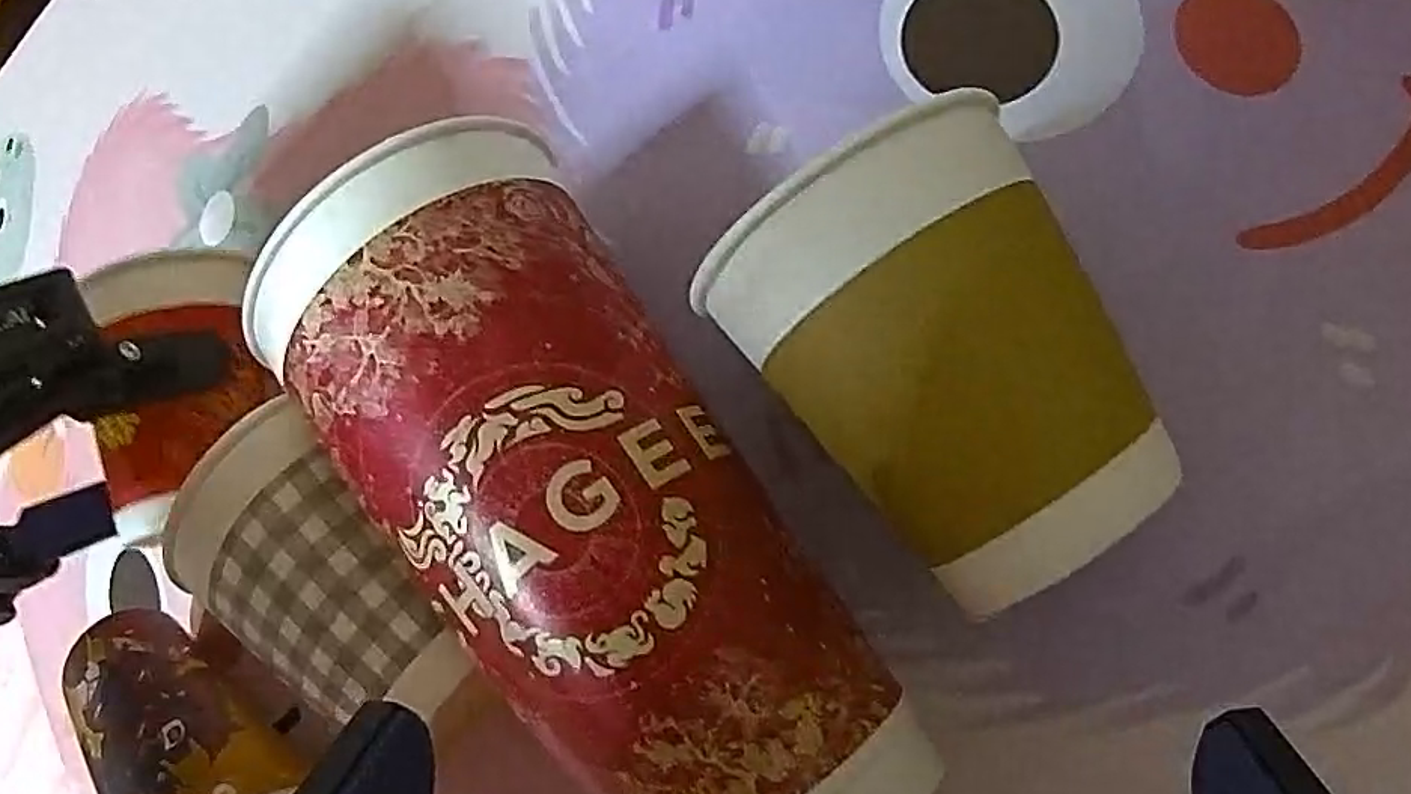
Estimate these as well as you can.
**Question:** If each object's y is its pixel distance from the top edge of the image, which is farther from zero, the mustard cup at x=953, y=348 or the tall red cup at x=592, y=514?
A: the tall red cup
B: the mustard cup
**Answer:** A

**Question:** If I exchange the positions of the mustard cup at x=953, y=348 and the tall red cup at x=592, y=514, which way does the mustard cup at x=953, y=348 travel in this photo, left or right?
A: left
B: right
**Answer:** A

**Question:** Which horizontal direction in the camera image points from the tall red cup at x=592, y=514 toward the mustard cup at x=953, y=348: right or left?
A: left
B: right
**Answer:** B

